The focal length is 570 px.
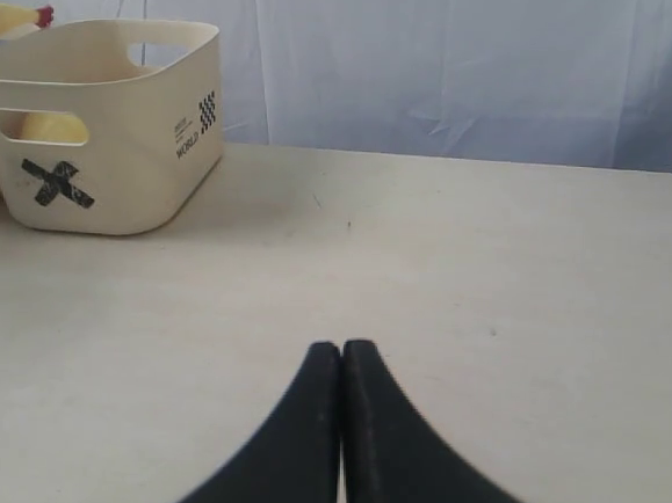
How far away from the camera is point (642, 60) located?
2.149ft

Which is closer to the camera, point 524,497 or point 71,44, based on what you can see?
point 524,497

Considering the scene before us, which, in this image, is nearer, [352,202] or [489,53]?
[352,202]

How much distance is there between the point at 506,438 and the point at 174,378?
205mm

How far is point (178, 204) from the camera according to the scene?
0.540 meters

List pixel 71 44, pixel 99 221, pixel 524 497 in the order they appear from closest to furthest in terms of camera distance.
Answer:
pixel 524 497
pixel 99 221
pixel 71 44

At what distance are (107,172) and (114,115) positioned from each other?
0.051 meters

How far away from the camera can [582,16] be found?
0.648 m

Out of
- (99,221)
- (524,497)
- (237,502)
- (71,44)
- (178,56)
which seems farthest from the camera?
(178,56)

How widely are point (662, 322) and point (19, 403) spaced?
1.418ft

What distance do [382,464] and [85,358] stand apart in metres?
0.359

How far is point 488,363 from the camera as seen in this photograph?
0.382m

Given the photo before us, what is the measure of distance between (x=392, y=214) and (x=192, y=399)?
0.878ft

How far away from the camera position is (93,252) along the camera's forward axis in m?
0.491

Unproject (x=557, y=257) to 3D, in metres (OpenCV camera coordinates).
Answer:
(0.188, 0.005, 0.485)

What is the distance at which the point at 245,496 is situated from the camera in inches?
2.63

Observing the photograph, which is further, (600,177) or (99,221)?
(600,177)

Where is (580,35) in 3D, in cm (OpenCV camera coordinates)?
(28.4, -25.2, 65.8)

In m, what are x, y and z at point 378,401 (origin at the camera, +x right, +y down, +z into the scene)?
(0.007, 0.023, 0.091)

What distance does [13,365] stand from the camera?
381 mm

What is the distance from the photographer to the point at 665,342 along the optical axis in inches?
15.67

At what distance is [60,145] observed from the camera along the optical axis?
0.457m

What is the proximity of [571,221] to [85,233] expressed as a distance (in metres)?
0.444
